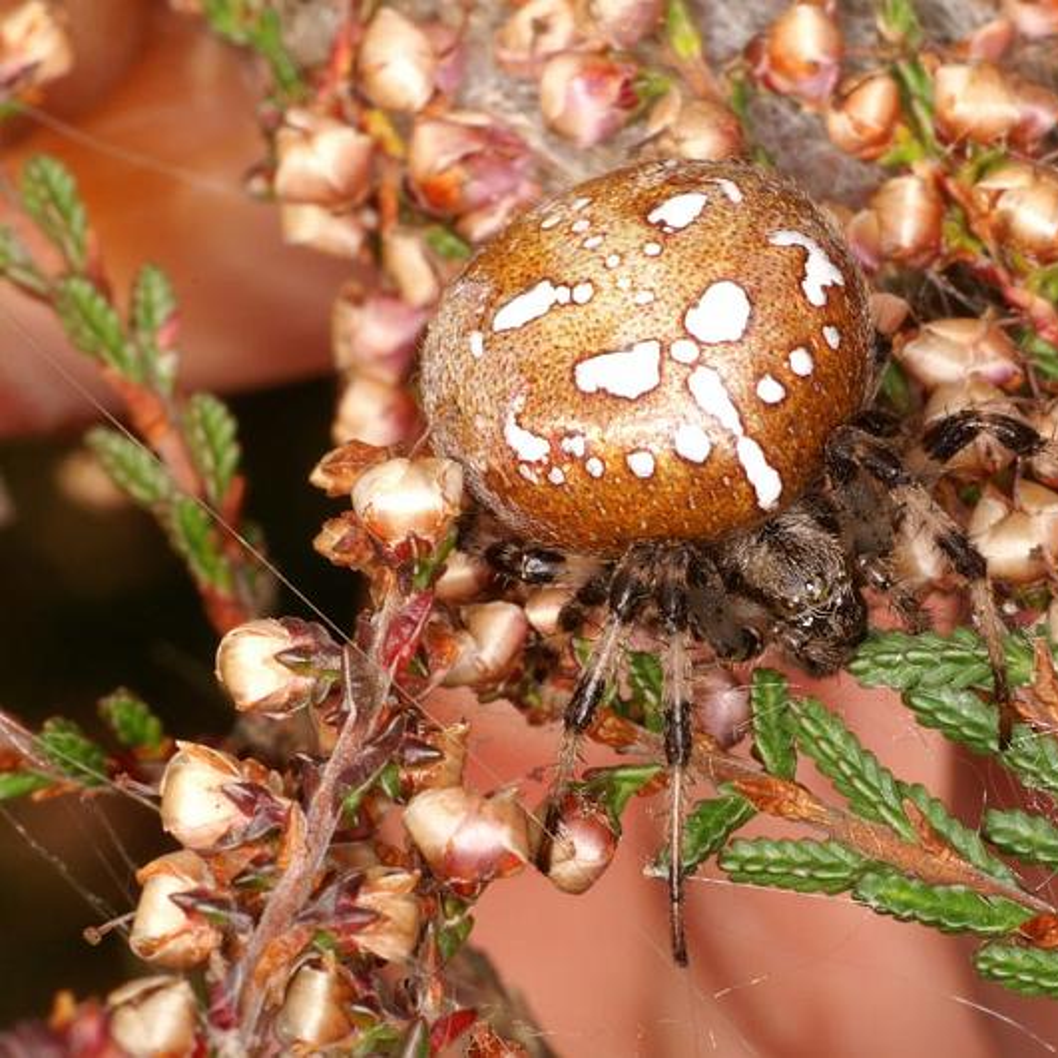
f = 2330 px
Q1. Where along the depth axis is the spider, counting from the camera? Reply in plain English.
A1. Approximately 0.071 meters.

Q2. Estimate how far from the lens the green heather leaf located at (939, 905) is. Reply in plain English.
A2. Depth: 0.066 meters.

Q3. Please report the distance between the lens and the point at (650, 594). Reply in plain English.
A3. 0.074 meters or so.

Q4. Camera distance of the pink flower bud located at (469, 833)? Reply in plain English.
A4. The pink flower bud located at (469, 833) sits about 0.064 meters away.

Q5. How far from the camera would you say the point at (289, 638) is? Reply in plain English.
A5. Looks like 0.064 meters.

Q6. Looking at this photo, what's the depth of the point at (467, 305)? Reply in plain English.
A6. It's about 0.075 meters away.

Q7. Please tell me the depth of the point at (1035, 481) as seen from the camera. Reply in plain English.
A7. 0.073 meters.

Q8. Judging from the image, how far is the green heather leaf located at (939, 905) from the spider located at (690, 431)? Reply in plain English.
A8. The distance is about 0.016 meters.

